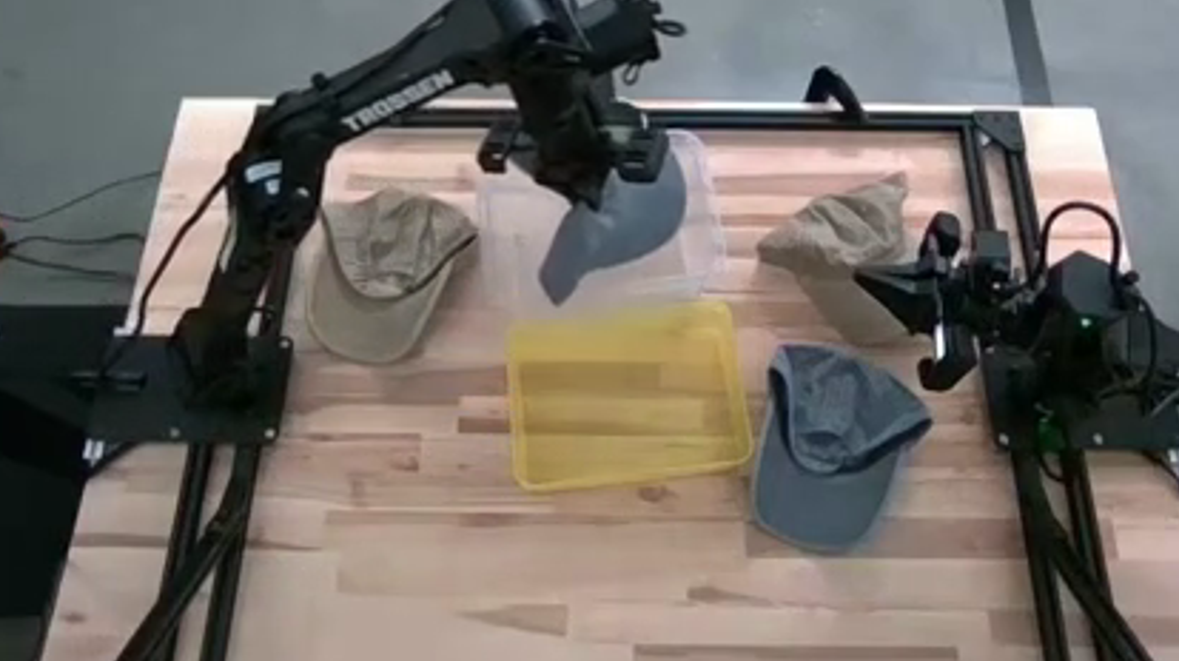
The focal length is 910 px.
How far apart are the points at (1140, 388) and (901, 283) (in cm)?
27.9
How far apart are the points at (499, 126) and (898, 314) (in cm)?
42.5
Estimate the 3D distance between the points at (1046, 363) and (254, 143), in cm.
78.3
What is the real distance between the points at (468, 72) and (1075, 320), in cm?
56.0
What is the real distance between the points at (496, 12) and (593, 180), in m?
0.205
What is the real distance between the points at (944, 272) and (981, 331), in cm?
6.5
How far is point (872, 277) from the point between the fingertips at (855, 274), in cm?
1.7
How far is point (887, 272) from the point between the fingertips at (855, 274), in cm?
2.9
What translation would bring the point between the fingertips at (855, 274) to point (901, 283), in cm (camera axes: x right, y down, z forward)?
4.0, 0.8, -1.4
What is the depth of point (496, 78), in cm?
71.2
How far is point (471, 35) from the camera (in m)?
0.689
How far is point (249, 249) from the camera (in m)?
0.754
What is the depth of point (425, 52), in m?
0.697
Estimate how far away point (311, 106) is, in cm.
69.6
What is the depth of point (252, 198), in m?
0.734
